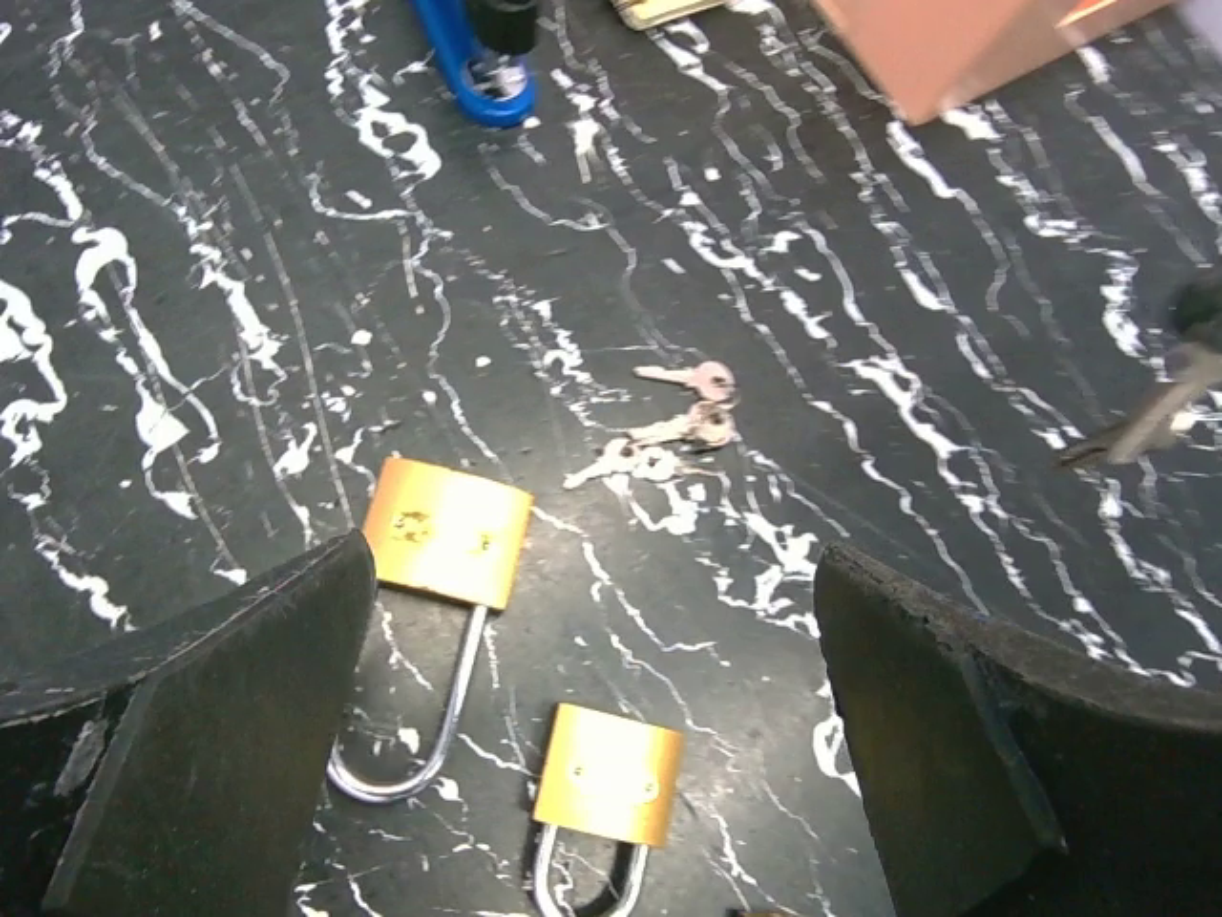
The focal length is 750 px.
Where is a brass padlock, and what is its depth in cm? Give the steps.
Position in the image: (608, 782)
Edges: (534, 804), (665, 834)
Apparent size = √((665 - 534)² + (834 - 804)²) = 134 px
Physical size ≈ 4.7 cm
Depth = focal length × physical size / apparent size = 750 × 4.7 / 134 = 26.3 cm
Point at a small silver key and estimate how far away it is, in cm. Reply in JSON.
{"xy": [621, 453], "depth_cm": 31.0}
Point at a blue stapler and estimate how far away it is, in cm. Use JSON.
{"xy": [482, 39], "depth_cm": 30.8}
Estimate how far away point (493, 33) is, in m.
0.30
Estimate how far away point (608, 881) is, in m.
0.26
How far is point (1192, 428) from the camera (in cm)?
39.5
